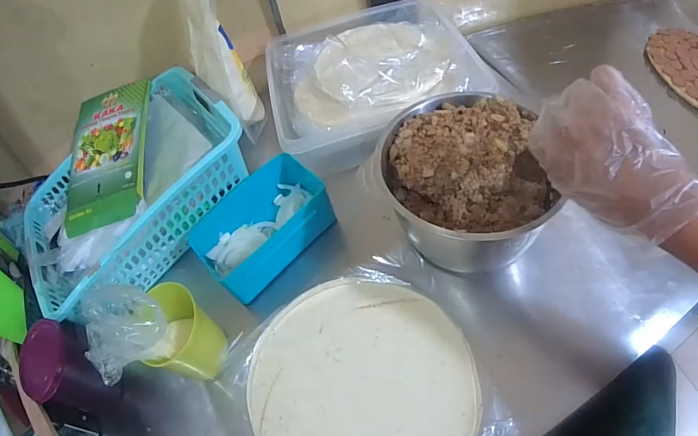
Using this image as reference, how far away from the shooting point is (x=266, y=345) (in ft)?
1.31

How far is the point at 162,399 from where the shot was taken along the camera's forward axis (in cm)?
40.1

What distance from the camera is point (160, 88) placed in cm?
54.5

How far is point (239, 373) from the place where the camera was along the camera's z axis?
15.48 inches

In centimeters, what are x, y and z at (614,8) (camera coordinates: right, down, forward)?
(54.3, -49.6, 74.7)

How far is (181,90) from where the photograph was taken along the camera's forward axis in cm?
53.0

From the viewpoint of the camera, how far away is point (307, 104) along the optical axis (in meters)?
0.55

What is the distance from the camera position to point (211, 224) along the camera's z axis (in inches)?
18.72

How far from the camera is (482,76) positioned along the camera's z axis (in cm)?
48.2

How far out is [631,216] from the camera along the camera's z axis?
0.702 ft

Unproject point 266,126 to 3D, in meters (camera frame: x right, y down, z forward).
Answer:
(-0.120, -0.127, 0.592)
